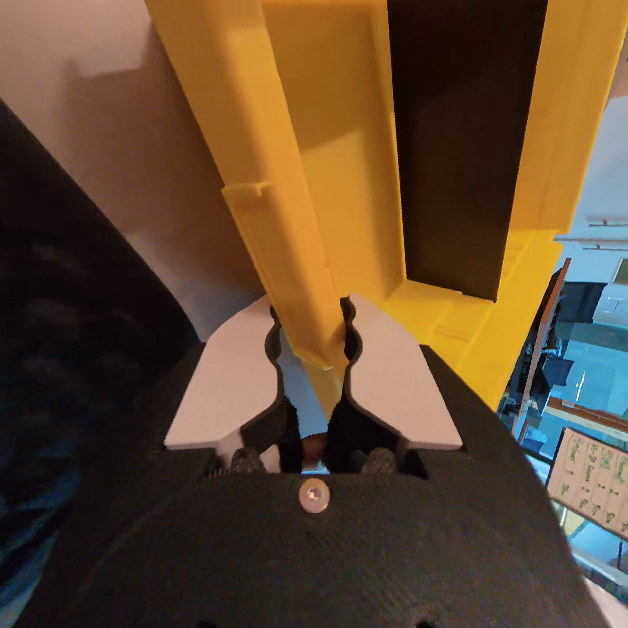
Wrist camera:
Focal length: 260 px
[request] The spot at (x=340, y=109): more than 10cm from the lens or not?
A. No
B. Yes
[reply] B
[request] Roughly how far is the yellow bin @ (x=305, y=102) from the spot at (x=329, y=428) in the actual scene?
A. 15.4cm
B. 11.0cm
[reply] A
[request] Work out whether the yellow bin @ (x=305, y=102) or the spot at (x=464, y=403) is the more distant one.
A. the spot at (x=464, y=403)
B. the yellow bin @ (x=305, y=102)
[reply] B
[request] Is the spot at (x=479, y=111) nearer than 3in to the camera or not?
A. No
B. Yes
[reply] A
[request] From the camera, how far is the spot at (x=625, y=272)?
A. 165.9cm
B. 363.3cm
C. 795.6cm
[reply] B
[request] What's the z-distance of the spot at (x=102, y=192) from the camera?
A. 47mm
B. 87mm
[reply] B
